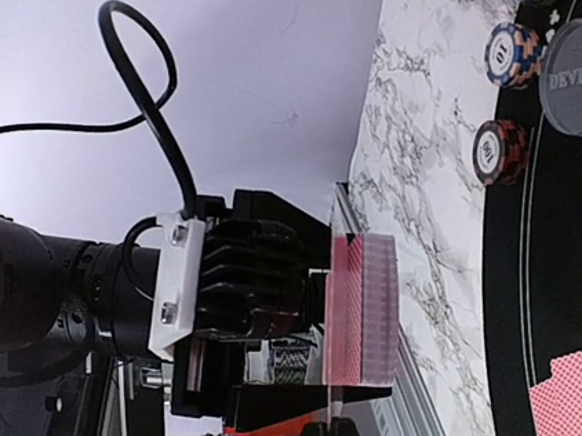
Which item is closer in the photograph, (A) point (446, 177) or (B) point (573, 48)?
(B) point (573, 48)

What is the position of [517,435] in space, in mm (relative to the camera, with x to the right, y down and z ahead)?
(135, 133, 245)

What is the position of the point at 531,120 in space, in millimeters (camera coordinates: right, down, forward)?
(141, -57, 250)

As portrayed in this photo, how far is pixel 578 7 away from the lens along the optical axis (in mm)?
202

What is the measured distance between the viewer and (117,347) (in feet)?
0.687

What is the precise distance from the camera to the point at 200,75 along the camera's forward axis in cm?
62.4

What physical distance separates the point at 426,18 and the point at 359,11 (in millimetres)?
202

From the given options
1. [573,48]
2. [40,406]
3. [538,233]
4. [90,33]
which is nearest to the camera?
[573,48]

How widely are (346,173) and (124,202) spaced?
356 mm

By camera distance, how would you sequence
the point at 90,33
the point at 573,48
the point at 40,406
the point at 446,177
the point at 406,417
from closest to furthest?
the point at 573,48 < the point at 446,177 < the point at 406,417 < the point at 90,33 < the point at 40,406

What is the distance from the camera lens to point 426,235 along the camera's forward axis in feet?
1.321

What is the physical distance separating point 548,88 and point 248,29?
455 mm

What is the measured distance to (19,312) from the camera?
0.153 m

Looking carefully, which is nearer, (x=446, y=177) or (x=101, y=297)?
(x=101, y=297)

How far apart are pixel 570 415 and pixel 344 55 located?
537 millimetres

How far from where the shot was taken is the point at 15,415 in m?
4.037

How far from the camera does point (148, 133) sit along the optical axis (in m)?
0.662

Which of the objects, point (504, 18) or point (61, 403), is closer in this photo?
point (504, 18)

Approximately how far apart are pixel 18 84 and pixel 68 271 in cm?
54.2

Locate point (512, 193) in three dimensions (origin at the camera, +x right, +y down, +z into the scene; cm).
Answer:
(13.7, -1.4, 27.2)

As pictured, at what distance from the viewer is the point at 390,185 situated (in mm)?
500

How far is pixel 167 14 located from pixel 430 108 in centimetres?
37.4

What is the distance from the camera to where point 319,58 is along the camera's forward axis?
2.049 ft
